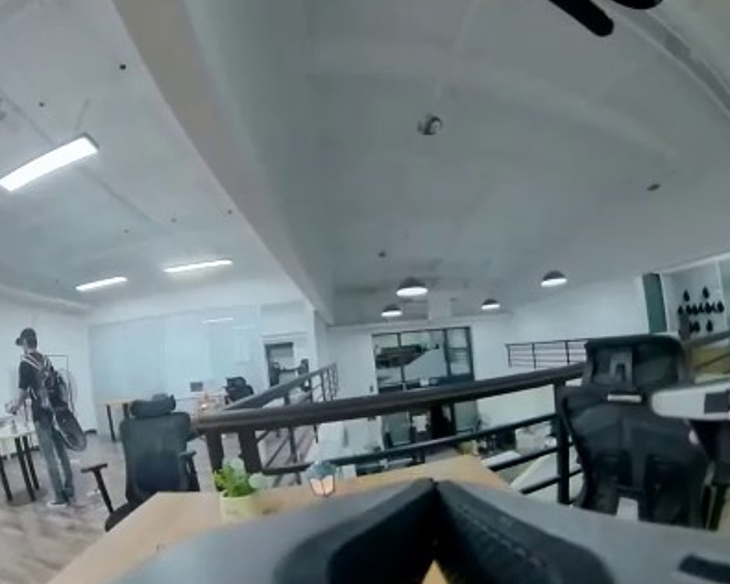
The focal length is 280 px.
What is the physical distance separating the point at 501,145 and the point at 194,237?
4.516 m

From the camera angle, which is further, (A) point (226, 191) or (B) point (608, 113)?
(B) point (608, 113)

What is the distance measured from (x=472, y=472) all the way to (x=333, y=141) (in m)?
3.115

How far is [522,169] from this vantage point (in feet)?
9.956

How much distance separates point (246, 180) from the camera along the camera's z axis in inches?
58.59

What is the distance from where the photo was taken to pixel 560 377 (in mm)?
1043

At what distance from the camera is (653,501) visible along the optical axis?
381 mm

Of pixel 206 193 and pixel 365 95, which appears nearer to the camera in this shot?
pixel 365 95

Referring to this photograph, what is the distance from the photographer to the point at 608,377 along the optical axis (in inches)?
22.02

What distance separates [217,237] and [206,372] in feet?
6.998

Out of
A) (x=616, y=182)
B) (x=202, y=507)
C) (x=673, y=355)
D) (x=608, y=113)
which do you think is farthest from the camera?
(x=616, y=182)

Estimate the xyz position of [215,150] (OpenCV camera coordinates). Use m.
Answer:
(-0.695, -0.647, 1.222)

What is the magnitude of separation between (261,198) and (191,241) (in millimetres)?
3560

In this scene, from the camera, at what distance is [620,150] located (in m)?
2.325

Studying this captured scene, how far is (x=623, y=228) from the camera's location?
3.573 meters

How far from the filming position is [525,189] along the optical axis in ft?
11.139

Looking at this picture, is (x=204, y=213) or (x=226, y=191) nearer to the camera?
(x=226, y=191)

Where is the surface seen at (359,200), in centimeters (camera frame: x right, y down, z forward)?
(-9.9, -125.6, 388.2)

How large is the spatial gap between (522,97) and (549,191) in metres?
1.720

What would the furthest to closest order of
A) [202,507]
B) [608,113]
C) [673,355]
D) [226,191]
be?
1. [608,113]
2. [226,191]
3. [202,507]
4. [673,355]

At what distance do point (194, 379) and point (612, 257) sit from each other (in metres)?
7.495

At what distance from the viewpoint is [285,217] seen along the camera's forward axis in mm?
2184

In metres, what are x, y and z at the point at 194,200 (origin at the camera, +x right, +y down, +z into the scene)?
(-2.212, -1.209, 3.514)
